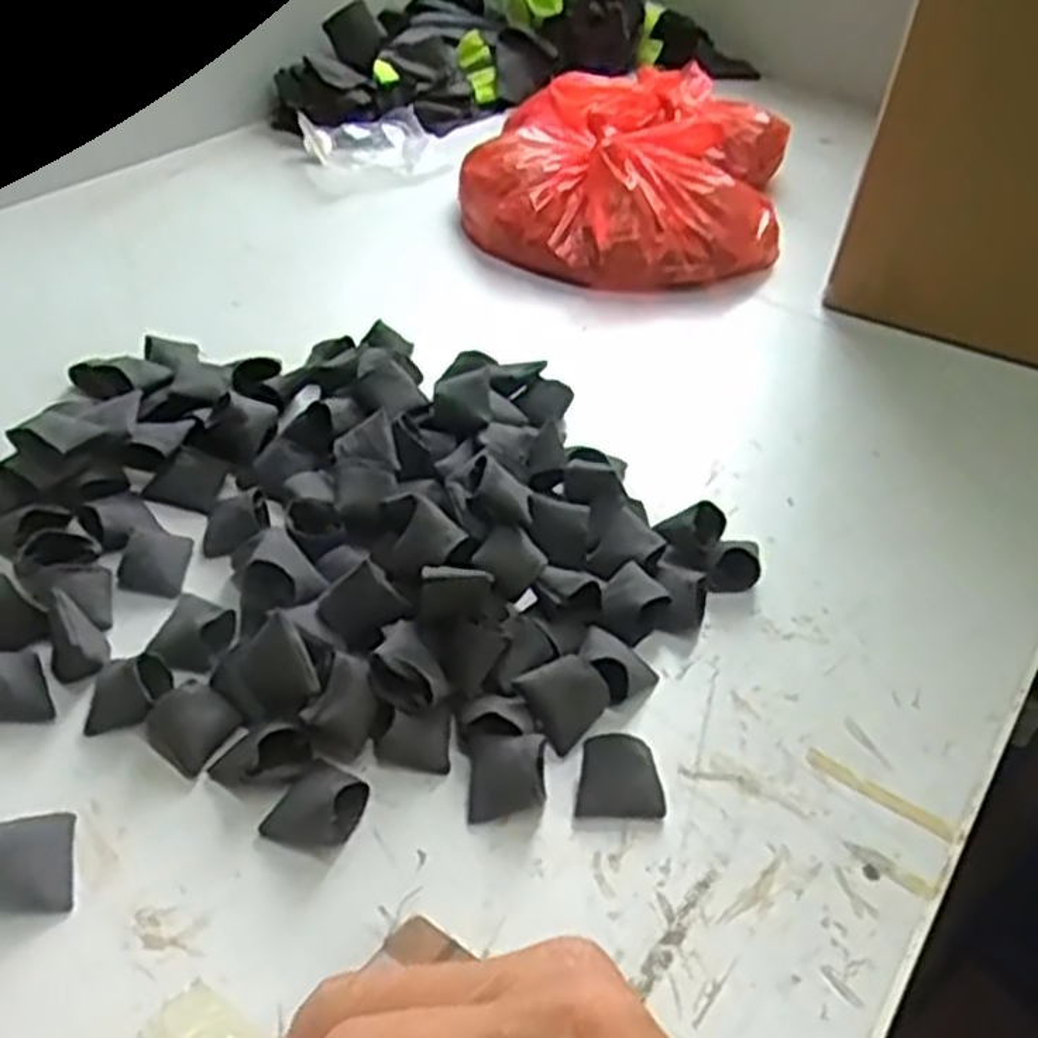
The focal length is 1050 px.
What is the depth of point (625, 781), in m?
0.49
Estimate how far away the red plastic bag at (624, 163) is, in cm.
101.0
